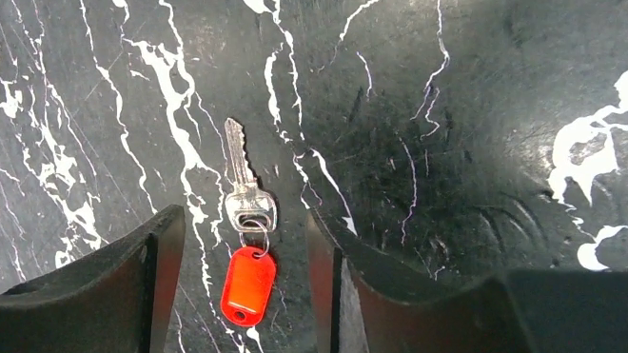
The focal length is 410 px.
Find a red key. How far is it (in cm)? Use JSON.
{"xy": [250, 271], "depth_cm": 19.3}
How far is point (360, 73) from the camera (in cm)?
14.6
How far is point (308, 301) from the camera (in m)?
0.19
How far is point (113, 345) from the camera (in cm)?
7.6
